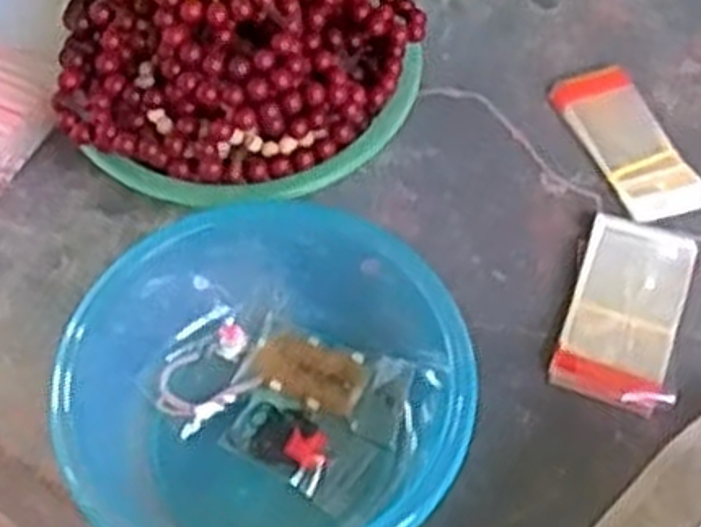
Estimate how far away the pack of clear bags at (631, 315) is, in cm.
73.3
